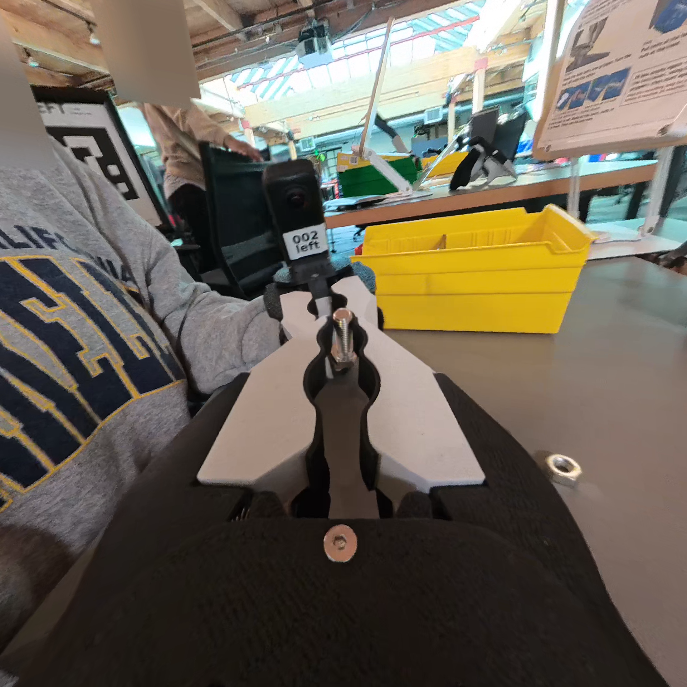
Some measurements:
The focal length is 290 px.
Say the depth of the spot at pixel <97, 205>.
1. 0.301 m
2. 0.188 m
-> 1. 0.301 m
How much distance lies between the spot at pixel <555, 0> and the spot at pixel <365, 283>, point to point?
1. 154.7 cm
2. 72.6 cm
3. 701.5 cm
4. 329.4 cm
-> 3. 701.5 cm
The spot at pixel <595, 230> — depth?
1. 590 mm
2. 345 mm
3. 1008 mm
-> 1. 590 mm
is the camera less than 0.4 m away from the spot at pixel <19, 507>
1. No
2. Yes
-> 2. Yes
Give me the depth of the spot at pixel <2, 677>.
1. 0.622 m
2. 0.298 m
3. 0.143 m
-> 3. 0.143 m
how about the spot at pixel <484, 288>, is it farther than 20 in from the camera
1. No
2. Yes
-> 1. No
